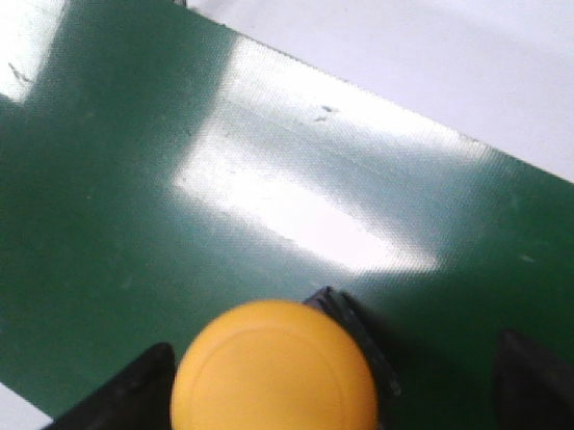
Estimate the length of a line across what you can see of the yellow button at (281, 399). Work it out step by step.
True span ≈ 3.6 cm
Endpoints: (172, 399), (375, 399)
Apparent span = 375 - 172 = 203 px
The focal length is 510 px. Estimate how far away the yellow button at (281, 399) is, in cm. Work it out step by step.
Depth = focal length * true span / apparent span = 510 * 3.6 / 203 = 9.0 cm
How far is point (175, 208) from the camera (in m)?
0.179
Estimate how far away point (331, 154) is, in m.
0.173
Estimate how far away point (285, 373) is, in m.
0.088
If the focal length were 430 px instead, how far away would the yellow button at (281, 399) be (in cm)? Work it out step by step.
Depth = focal length * true span / apparent span = 430 * 3.6 / 203 = 7.6 cm
